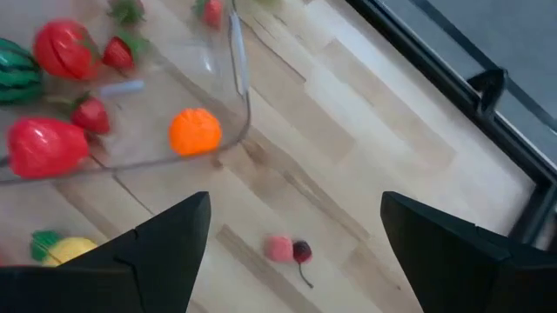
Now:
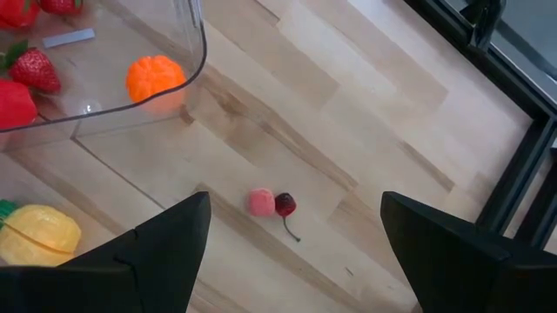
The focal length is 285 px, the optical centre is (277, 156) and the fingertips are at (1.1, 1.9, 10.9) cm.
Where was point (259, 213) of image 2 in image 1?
[277, 258]
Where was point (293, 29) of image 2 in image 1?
[318, 90]
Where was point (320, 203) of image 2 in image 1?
[334, 252]
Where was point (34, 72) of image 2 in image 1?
[91, 117]
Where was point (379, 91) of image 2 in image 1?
[393, 150]
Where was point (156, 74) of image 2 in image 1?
[196, 125]
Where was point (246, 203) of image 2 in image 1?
[266, 248]
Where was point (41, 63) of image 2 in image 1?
[98, 109]
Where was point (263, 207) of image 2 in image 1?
[281, 253]
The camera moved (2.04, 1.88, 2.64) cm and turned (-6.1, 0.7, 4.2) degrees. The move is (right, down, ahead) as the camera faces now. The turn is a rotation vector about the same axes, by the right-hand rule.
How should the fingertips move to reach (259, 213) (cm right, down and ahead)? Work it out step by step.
Same point in image 1: (277, 258)
Lens distortion: small
With the camera's turn undone = (277, 258) rotated by (6.1, -0.7, -4.2) degrees = (280, 225)
Parallax in x = 280 - 259 = 21 px
Pixels from centre = 280 - 277 = 3 px
Depth = (focal length * move right - pixels from centre * move ahead) / parallax = (285 * 2.04 - 3 * 2.64) / 21 = (581.4 - 7.92) / 21 = 573.48 / 21 = 27.3 cm
Right of the camera = (x - centre x) * depth / focal length = (259 - 277) * 27.3 / 285 = -1.7 cm
Down from the camera = (y - centre y) * depth / focal length = (213 - 156) * 27.3 / 285 = 5.5 cm
From the fingertips = (right, down, depth) - fingertips = (-1.7, 5.5, 27.3) - (1.1, 1.9, 10.9) = (-2.8, 3.6, 16.4) cm
Would the fingertips close on that exact spot? no
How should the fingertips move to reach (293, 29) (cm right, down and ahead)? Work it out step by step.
Same point in image 1: (318, 90)
Lens distortion: small
With the camera's turn undone = (318, 90) rotated by (6.1, -0.7, -4.2) degrees = (309, 54)
Parallax in y = 54 - 29 = 25 px
Pixels from centre = 54 - 156 = -102 px
Depth = (focal length * move down - pixels from centre * move ahead) / parallax = (285 * 1.88 - (-102) * 2.64) / 25 = (535.8 - (-269.28)) / 25 = 805.08 / 25 = 32.2 cm
Right of the camera = (x - centre x) * depth / focal length = (293 - 277) * 32.2 / 285 = 1.8 cm
Down from the camera = (y - centre y) * depth / focal length = (29 - 156) * 32.2 / 285 = -14.3 cm
From the fingertips = (right, down, depth) - fingertips = (1.8, -14.3, 32.2) - (1.1, 1.9, 10.9) = (0.7, -16.2, 21.3) cm
Would the fingertips close on that exact spot? no
